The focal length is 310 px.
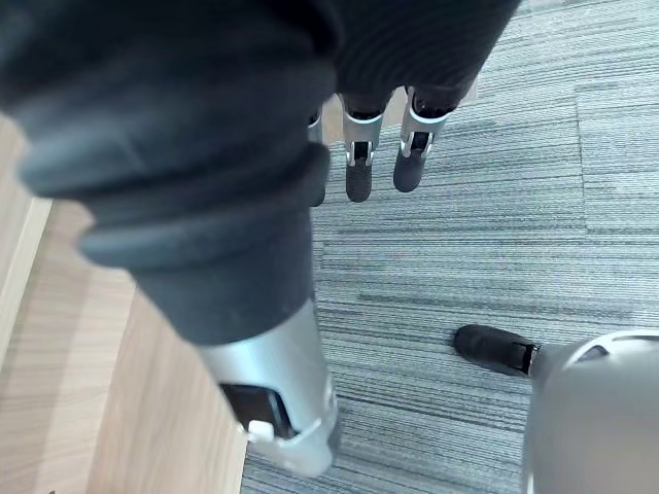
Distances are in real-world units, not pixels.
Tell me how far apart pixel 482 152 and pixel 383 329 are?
38.7cm

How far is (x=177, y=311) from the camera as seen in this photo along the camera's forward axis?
0.201ft

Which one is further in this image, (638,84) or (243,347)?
(638,84)

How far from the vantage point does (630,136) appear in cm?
50.9

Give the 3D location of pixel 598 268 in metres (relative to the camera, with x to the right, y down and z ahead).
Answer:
(0.439, 0.013, 0.487)

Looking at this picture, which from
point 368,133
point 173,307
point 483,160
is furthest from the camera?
point 483,160

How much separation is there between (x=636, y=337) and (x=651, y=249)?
395 mm

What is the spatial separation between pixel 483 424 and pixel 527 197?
0.391 meters

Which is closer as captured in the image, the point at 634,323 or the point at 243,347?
the point at 243,347

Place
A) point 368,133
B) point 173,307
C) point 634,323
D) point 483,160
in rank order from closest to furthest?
point 173,307
point 368,133
point 634,323
point 483,160

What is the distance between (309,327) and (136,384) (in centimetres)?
77.8

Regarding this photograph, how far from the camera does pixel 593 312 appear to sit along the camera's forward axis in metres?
0.477

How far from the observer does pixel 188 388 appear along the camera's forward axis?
25.05 inches

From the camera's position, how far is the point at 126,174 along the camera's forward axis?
0.155ft

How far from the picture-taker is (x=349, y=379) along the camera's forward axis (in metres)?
0.594

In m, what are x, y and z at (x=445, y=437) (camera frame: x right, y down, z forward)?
(0.207, 0.292, 0.513)

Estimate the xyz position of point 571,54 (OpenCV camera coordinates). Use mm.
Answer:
(473, -385, 574)

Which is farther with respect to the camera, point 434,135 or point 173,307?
point 434,135

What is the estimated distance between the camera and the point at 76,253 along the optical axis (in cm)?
65.6

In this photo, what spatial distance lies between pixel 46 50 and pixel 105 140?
0.038 ft

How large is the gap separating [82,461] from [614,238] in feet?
3.581

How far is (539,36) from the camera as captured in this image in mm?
606

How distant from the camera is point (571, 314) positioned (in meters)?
0.487
